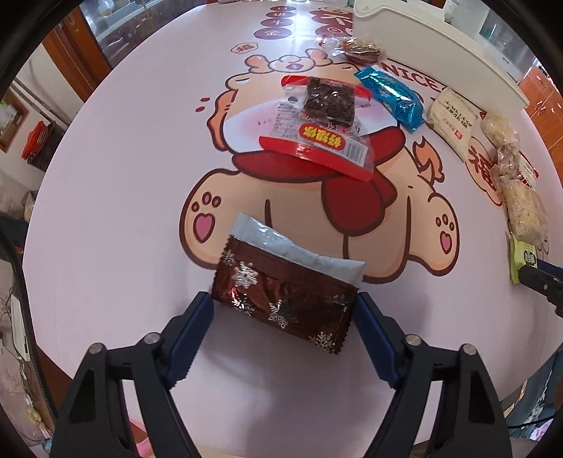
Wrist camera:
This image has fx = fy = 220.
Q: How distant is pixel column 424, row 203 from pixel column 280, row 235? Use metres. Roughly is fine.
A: ~0.11 metres
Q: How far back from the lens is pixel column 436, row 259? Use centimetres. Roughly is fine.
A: ~12 centimetres
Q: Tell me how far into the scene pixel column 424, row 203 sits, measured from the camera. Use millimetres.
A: ~134 millimetres
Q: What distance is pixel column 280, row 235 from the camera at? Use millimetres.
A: ~119 millimetres
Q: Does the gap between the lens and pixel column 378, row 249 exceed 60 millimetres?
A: yep
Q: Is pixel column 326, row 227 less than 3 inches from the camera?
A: nope
